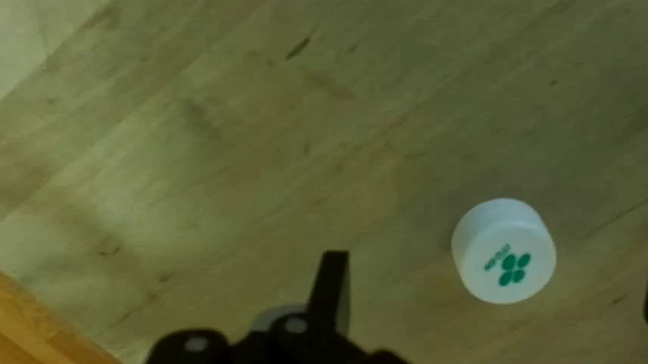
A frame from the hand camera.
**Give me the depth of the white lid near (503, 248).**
16.5 centimetres

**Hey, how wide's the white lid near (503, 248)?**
2.9 centimetres

